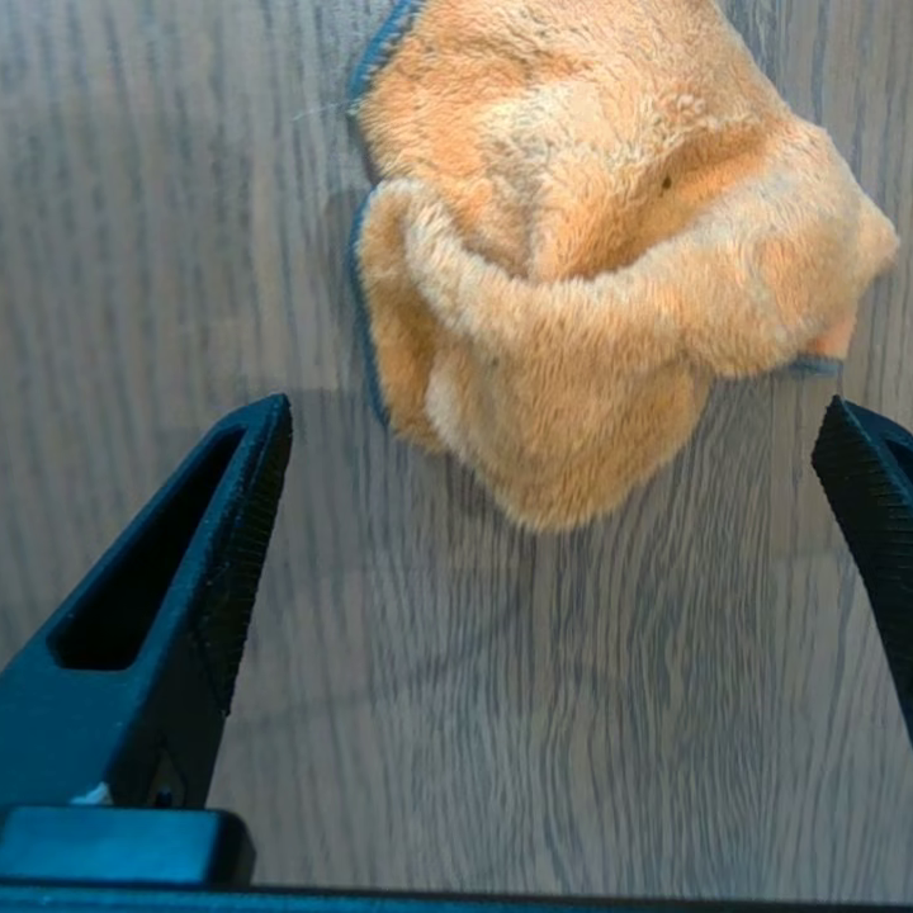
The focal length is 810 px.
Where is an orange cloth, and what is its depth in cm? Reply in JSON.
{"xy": [624, 242], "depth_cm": 18.7}
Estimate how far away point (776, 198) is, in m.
0.190
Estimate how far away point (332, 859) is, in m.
0.267
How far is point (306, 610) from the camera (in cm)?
23.9
